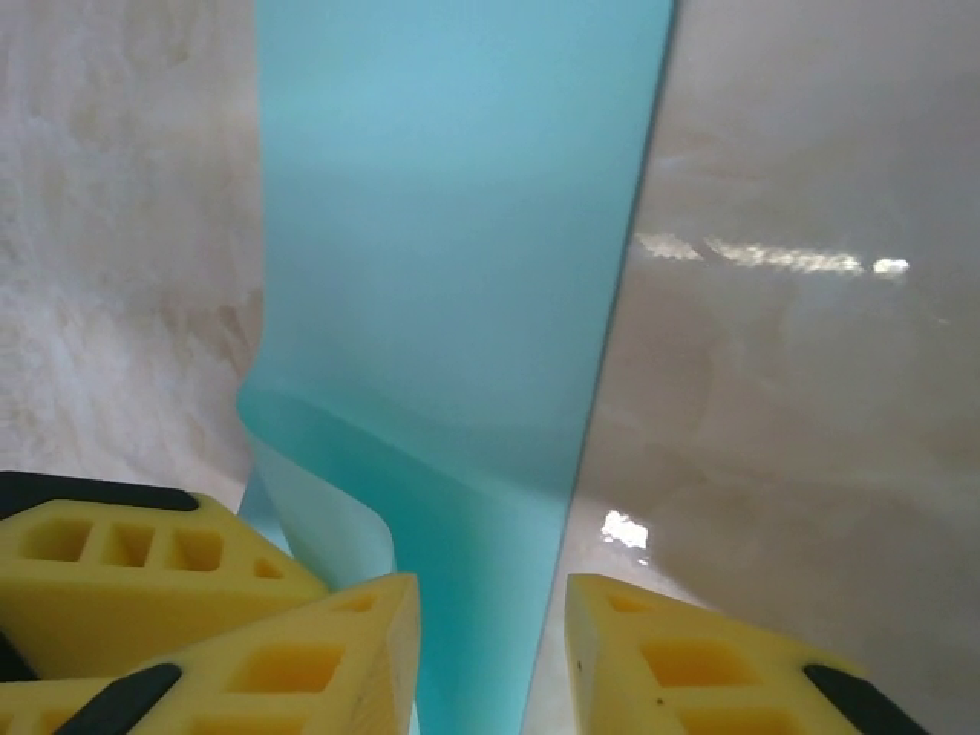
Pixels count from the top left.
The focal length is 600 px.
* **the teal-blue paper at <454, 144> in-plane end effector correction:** Left: 1 centimetre, up: 6 centimetres.
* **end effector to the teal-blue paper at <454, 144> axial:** 5 centimetres.
